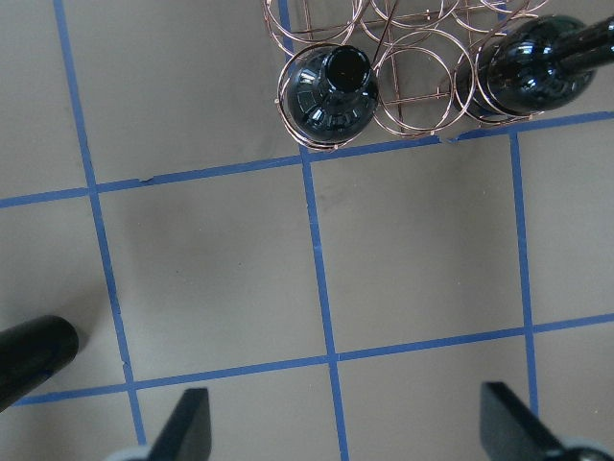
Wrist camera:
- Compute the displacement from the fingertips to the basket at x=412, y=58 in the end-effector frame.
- Right by 10.1 centimetres, then up by 21.8 centimetres, then forward by 35.3 centimetres.
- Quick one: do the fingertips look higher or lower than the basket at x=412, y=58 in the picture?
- Lower.
